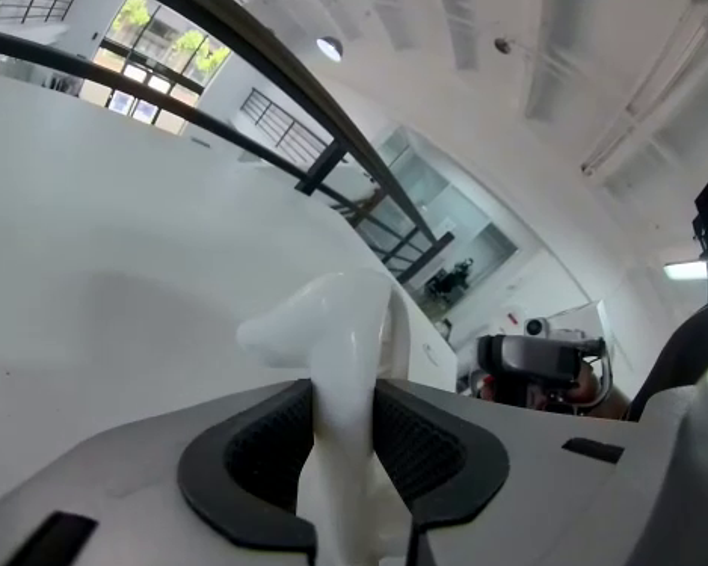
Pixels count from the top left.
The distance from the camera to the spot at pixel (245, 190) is 0.40 m.
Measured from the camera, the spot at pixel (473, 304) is 5.36 m away.
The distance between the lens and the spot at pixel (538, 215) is 3.19 m.
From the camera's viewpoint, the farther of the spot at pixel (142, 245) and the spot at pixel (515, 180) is the spot at pixel (515, 180).
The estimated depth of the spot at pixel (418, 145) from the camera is 5.36 m.
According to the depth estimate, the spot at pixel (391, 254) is 2.40 m from the camera.
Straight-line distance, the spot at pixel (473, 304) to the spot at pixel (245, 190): 5.93 m.
